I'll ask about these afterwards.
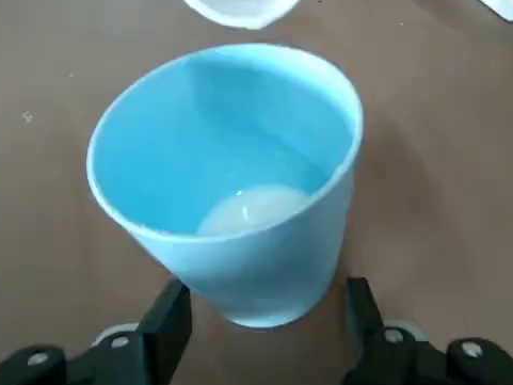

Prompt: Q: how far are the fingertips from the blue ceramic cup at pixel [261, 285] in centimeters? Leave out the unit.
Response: 4.6

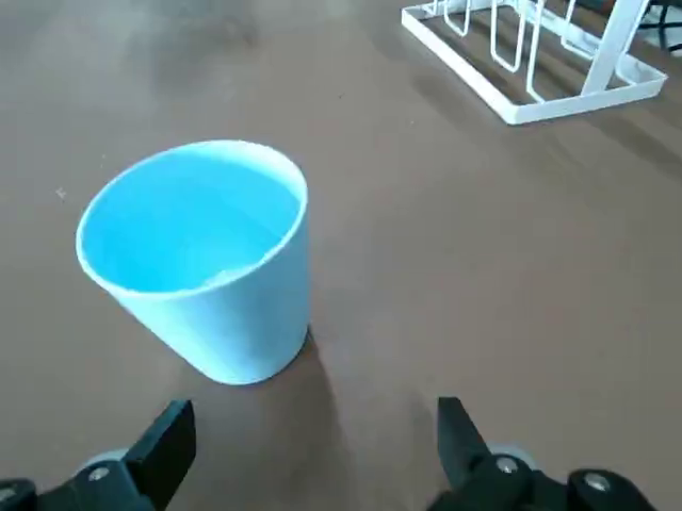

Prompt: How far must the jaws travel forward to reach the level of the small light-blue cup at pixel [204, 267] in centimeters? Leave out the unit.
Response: 4.6

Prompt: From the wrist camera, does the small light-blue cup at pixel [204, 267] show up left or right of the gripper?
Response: left

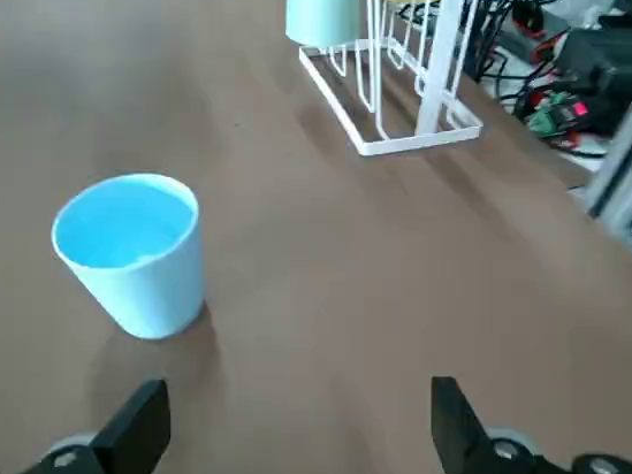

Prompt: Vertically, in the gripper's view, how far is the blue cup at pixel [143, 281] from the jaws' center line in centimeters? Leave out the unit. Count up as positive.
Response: 1.4

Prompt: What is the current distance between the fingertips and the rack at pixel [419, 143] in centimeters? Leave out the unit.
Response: 32.9

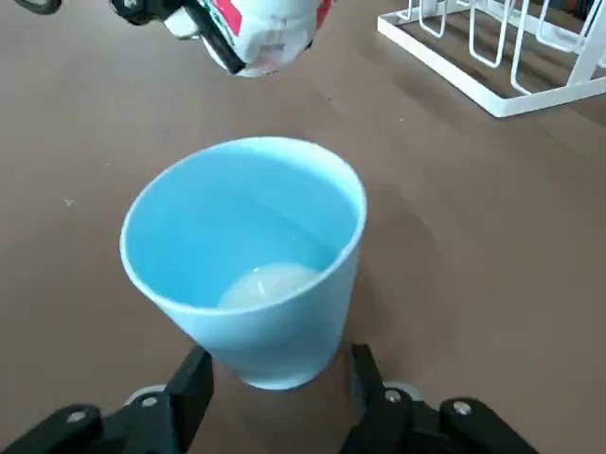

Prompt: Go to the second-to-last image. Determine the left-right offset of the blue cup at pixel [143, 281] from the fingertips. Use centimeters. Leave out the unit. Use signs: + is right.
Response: -9.2

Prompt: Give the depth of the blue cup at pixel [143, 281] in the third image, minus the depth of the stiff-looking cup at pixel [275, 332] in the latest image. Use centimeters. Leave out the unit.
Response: 13.9

